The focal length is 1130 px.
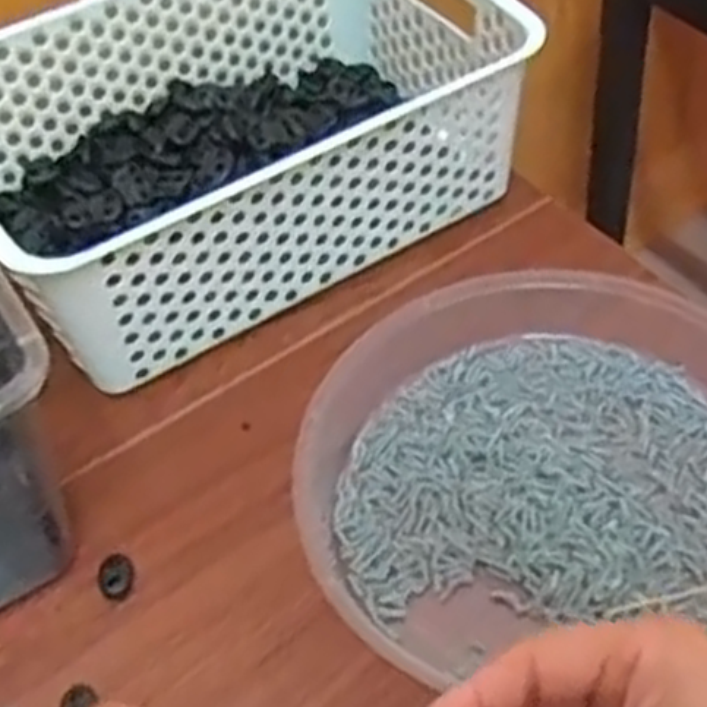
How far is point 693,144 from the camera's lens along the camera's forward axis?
4.615 feet

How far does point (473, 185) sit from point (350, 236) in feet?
0.274

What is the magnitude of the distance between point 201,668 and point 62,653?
62mm

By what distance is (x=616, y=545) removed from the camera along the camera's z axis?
508 mm

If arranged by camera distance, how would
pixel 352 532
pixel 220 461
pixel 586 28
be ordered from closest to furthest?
pixel 352 532 < pixel 220 461 < pixel 586 28

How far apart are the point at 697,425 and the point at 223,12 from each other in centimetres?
38.7

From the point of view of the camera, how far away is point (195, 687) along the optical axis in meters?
0.505

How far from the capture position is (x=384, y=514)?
536 millimetres

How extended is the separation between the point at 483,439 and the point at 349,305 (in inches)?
5.09

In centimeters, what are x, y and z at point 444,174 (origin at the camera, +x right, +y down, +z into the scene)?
(5.1, -10.0, 62.7)

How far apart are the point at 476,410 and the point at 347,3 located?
31.8 centimetres

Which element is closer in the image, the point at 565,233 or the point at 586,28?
the point at 565,233

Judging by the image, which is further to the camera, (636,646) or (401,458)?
(401,458)

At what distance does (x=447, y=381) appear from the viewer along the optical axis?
1.930 ft

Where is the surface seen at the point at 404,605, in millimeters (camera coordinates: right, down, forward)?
(23, 111, 506)

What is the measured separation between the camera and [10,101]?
0.667 meters

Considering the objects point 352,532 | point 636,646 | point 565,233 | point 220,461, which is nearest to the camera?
point 636,646

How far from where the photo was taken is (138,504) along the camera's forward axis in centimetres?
56.7

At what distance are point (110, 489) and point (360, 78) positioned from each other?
33.1 centimetres

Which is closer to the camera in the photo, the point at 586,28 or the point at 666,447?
the point at 666,447

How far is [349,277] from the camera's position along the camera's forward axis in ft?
2.115

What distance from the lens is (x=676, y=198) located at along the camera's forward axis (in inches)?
58.20

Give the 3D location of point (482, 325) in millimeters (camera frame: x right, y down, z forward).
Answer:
(68, -15, 593)
